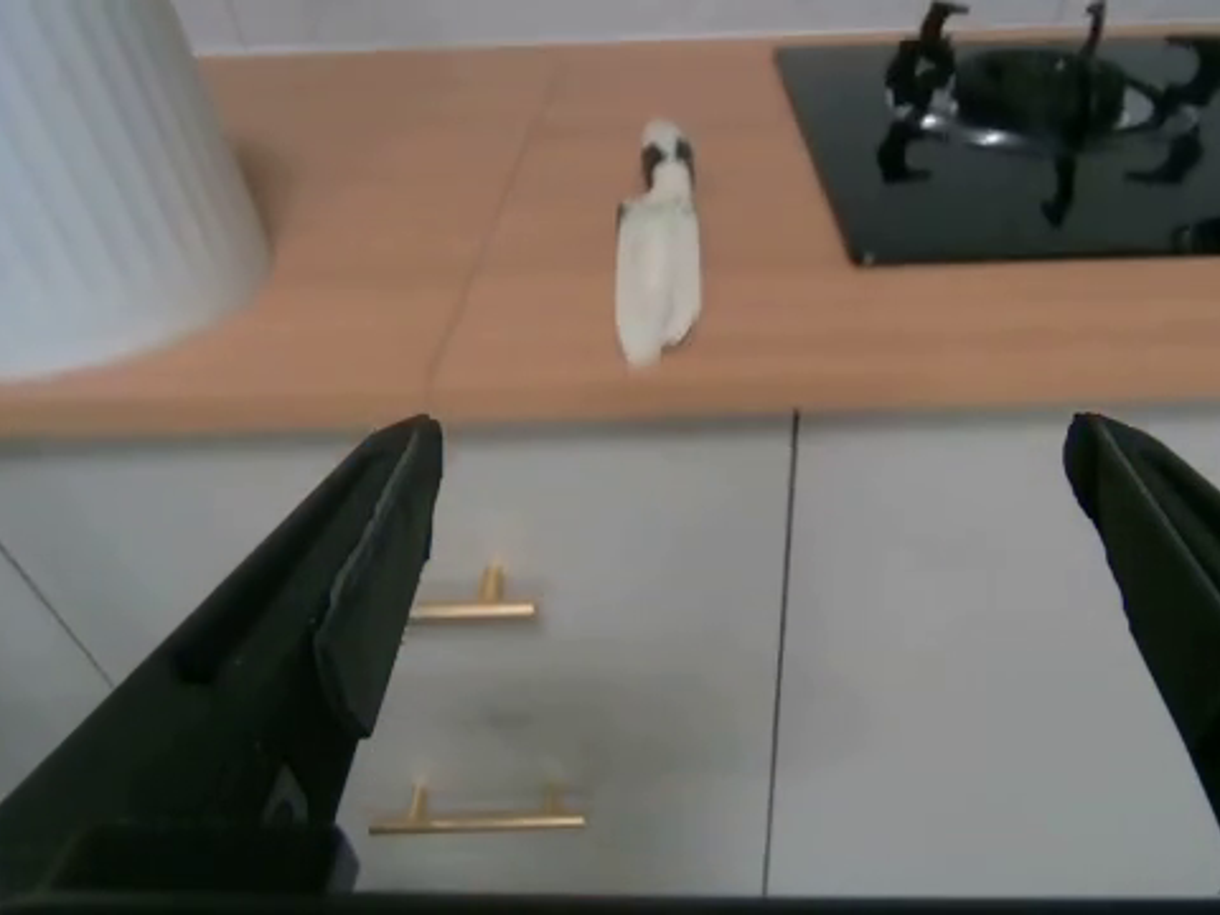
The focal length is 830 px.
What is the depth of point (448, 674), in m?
0.50
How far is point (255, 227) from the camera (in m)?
0.41
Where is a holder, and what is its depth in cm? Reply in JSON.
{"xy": [54, 179], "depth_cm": 31.1}
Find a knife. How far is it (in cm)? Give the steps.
Location: (657, 250)
Edge pixels: (616, 242), (700, 242)
Apparent span = 700 - 616 = 84 px
Actual span ≈ 4.2 cm
Distance from the camera = focal length · actual span / apparent span = 830 · 4.2 / 84 = 41.5 cm
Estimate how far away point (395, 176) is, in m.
0.52
